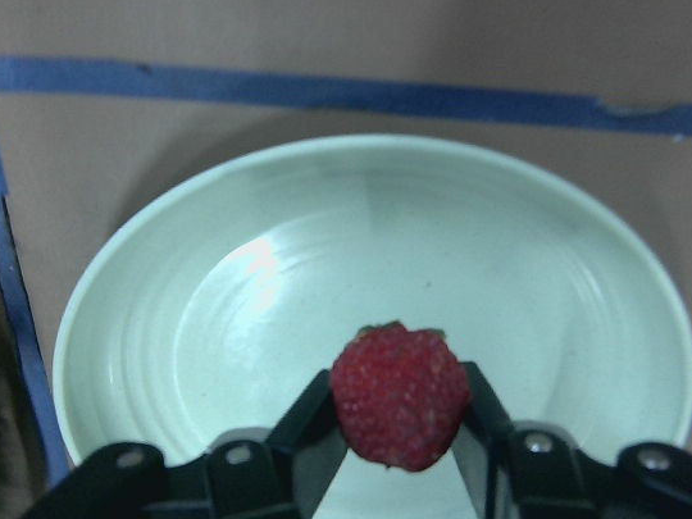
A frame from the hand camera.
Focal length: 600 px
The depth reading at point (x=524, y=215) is 6.5 inches.
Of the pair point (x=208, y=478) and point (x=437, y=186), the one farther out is point (x=437, y=186).
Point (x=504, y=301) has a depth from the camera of 7.4 inches.
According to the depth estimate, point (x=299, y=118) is 6.5 inches from the camera.
